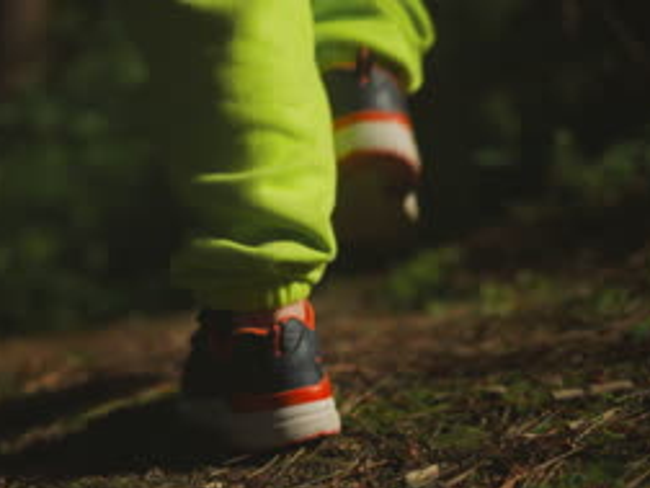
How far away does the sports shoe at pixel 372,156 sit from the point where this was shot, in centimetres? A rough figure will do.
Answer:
66 cm
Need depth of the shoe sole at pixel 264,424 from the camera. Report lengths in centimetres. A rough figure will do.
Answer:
56 cm
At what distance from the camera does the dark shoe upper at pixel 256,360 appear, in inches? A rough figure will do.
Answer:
22 in
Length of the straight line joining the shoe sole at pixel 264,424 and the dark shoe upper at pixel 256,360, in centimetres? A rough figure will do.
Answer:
4 cm
